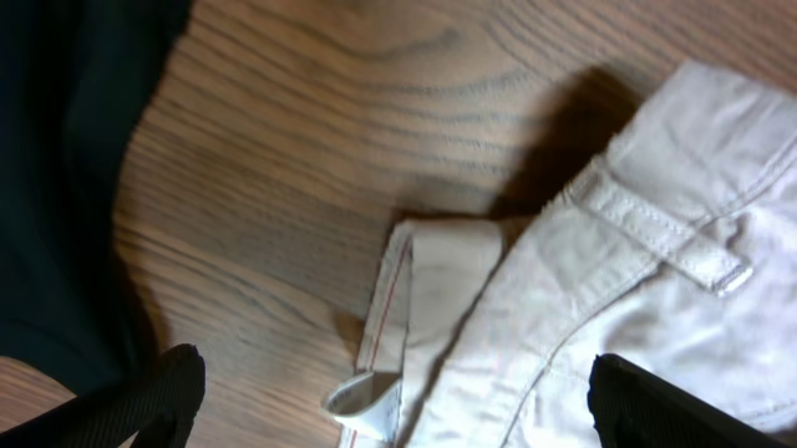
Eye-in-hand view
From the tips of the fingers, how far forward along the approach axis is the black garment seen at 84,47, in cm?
6.9
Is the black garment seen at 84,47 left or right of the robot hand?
left
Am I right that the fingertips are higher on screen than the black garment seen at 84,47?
no
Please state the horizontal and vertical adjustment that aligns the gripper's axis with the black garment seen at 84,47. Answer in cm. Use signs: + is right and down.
-10.0, -6.7
